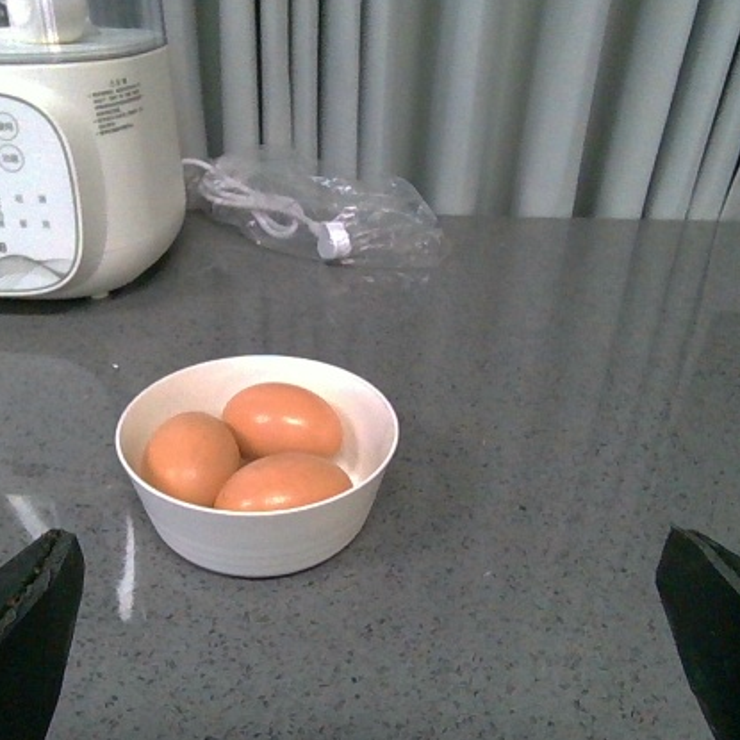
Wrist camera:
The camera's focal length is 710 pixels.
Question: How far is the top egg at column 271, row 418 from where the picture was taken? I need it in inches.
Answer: ~12.7 inches

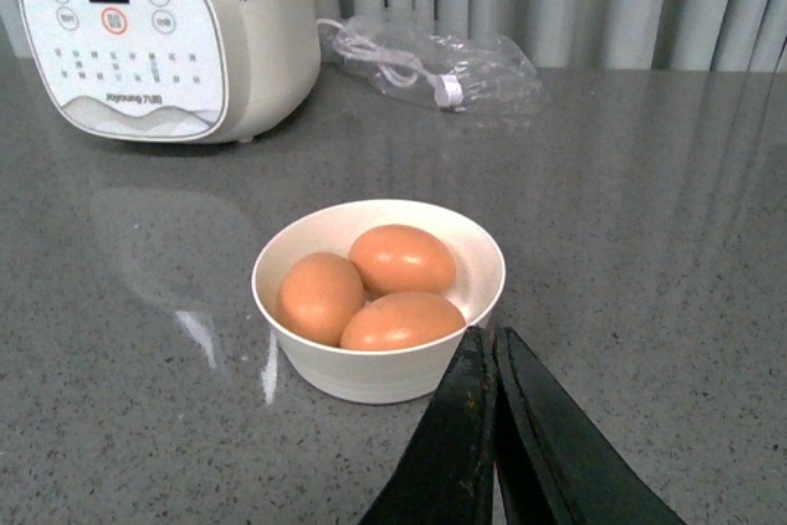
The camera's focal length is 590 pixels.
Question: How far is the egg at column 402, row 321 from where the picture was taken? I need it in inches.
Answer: ~9.8 inches

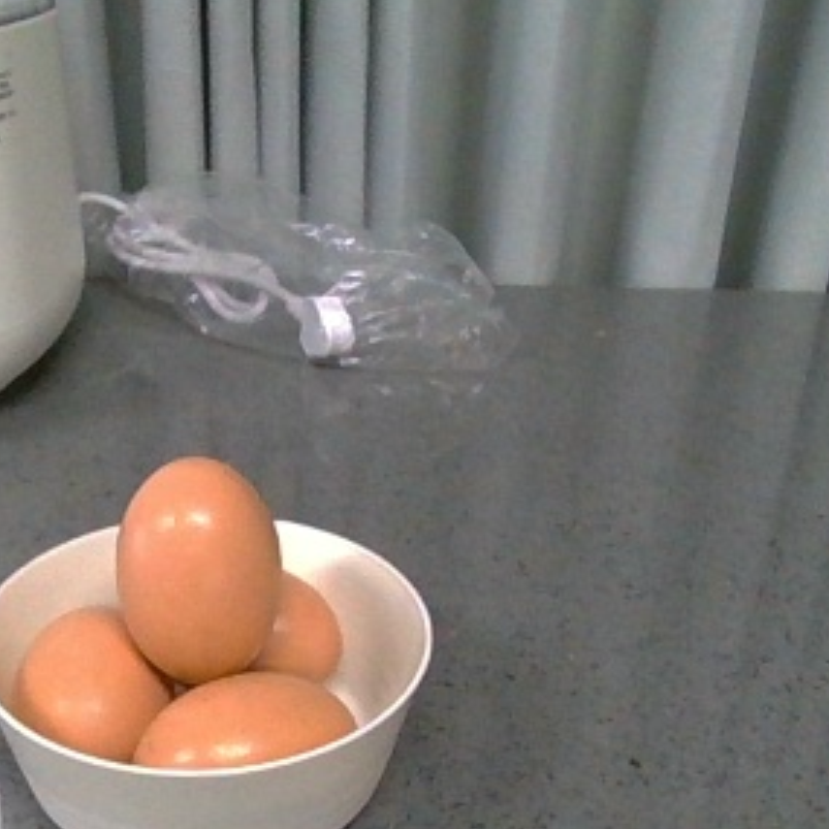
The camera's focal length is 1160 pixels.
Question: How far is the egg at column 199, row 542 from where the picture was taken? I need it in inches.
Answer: ~11.2 inches

